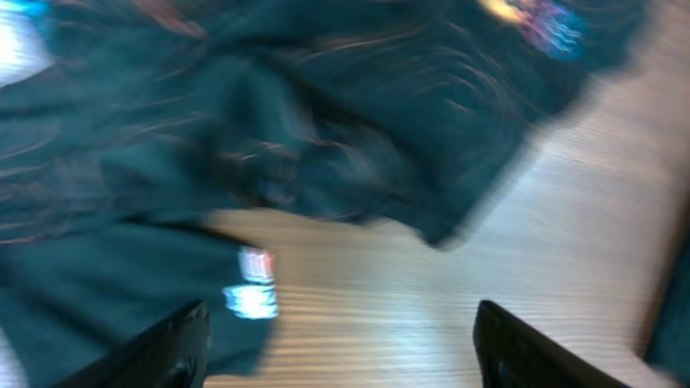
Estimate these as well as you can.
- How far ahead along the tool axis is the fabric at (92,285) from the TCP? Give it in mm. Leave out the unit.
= 95
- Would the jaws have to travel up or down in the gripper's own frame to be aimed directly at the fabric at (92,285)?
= down
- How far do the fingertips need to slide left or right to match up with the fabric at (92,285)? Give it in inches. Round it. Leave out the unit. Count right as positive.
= -6
